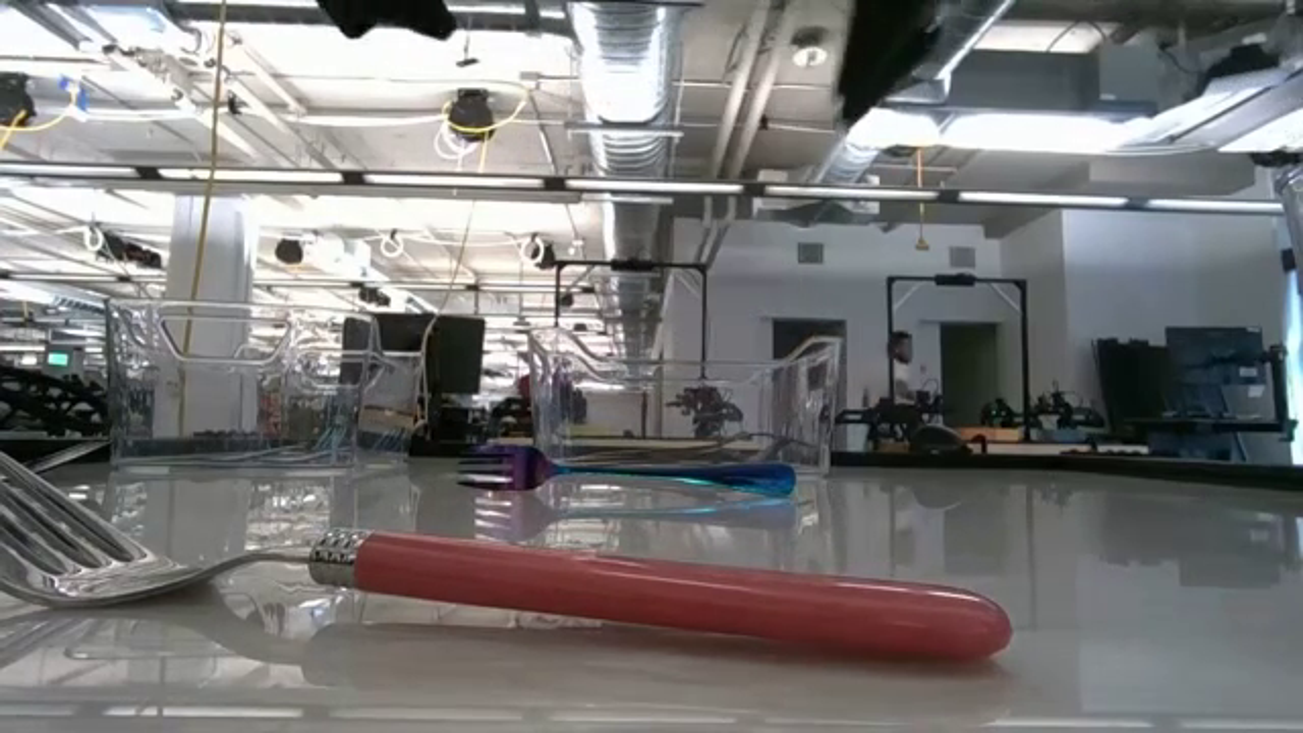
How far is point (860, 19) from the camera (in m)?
0.382
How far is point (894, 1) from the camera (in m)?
0.376
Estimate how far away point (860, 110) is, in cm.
44.3
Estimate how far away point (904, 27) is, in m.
0.372
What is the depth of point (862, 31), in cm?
38.3
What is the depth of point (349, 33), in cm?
36.7
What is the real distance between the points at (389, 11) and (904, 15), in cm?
29.3
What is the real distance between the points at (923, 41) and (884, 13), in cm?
7.3
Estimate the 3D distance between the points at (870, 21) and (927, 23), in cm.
11.4
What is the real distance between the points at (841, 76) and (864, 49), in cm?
1.8
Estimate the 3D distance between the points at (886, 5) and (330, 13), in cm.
30.9
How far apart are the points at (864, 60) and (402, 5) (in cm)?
27.2
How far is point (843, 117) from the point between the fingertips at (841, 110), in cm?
2.4
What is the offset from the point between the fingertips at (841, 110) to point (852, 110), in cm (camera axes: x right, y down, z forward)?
1.3, -0.8, 2.0
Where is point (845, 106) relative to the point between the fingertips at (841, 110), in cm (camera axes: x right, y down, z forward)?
0.9, -1.1, 2.1
